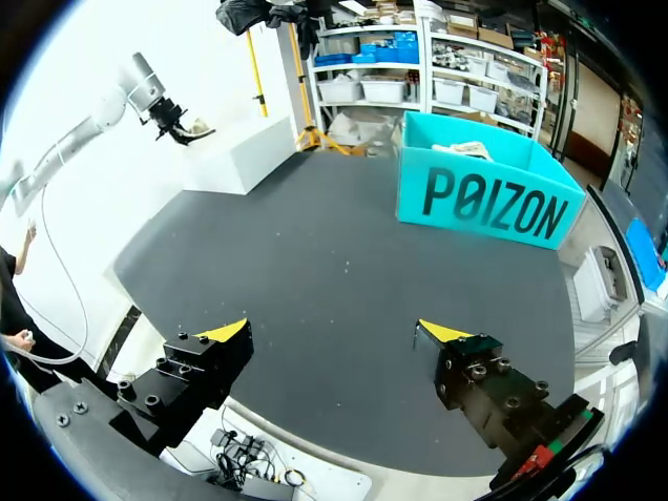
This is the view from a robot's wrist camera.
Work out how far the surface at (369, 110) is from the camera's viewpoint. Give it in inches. approx. 81.2 in
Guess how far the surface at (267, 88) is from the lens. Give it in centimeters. approx. 171.6 cm
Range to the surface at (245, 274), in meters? approx. 0.379 m
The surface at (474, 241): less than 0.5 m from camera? yes
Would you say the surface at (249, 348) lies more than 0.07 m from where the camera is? yes
